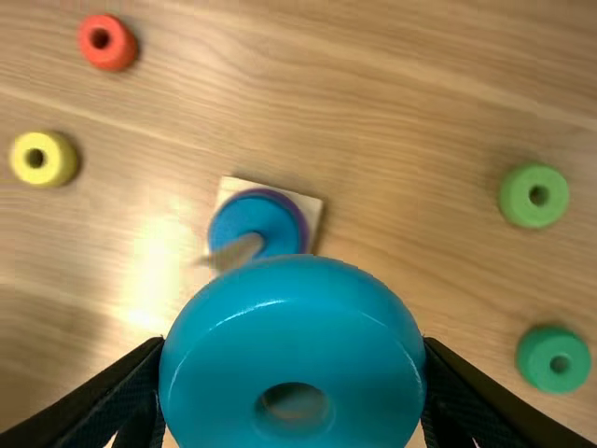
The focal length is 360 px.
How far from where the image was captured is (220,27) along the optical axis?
0.998ft

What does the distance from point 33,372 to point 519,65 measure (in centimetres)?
51.0

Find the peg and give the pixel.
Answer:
(238, 253)

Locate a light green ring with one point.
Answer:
[522, 200]

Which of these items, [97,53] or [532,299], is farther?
[532,299]

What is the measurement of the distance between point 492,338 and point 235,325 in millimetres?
323

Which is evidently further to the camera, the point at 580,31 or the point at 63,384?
the point at 63,384

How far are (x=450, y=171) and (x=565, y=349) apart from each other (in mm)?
178

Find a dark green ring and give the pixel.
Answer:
(541, 362)

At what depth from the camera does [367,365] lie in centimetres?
7.6

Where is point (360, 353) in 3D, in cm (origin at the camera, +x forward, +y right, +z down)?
(7.5, 1.4, 2.6)

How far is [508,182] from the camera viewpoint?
29.6cm

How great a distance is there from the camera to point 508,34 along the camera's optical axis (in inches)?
11.81

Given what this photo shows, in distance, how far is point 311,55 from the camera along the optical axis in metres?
0.305

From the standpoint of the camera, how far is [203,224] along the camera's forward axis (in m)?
0.318

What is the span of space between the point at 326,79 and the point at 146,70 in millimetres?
154

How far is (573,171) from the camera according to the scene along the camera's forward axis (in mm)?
308

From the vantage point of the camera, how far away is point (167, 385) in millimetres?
77

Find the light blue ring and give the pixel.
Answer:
(294, 322)

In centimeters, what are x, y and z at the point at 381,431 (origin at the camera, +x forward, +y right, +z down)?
(8.0, 2.0, 4.6)

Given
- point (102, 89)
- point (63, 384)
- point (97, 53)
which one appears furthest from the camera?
point (63, 384)
